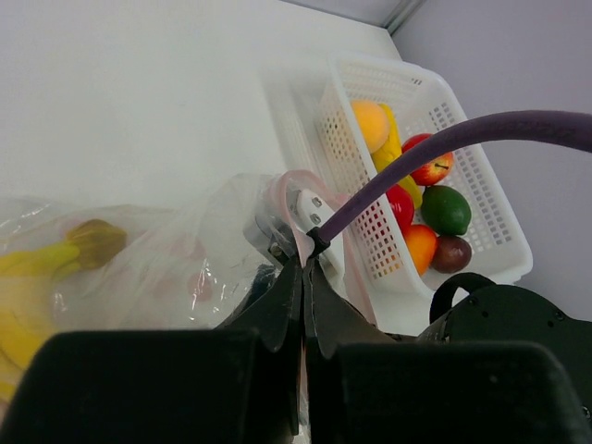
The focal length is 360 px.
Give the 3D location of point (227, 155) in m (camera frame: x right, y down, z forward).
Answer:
(-0.090, -0.082, 0.444)

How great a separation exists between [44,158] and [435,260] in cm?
48.2

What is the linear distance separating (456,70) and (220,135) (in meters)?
0.53

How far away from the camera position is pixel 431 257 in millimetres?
488

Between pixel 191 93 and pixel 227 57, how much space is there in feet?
0.32

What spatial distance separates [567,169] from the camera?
1.965 ft

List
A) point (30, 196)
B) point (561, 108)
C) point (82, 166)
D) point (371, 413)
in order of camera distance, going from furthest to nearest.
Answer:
point (561, 108), point (82, 166), point (30, 196), point (371, 413)

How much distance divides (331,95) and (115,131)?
0.26 metres

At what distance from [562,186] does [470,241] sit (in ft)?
0.67

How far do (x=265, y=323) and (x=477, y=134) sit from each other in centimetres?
7.0

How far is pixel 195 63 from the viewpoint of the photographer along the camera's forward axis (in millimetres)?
477

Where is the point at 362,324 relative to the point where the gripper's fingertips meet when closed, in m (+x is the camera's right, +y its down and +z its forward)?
(0.013, 0.005, -0.065)

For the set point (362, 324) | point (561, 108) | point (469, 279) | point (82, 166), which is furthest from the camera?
point (561, 108)

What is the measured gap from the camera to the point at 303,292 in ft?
0.35

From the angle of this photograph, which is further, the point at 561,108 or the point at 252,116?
the point at 561,108

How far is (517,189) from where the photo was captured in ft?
2.18

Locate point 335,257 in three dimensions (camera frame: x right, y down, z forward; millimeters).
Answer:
(15, 15, 158)

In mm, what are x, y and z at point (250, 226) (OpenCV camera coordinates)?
(-22, 2, 159)

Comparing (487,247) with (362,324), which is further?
(487,247)

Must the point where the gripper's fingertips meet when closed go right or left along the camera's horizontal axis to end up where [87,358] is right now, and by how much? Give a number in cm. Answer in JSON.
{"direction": "left", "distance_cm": 2.0}

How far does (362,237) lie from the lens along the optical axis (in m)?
0.47

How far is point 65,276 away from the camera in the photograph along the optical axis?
30.3 centimetres

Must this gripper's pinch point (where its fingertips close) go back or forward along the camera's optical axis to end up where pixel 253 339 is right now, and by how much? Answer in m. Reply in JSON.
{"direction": "back", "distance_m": 0.111}

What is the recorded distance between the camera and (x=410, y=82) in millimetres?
576

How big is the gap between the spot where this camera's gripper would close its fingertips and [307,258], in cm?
0.6

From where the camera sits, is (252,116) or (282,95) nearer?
(252,116)

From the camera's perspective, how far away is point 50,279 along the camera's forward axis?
0.30 metres
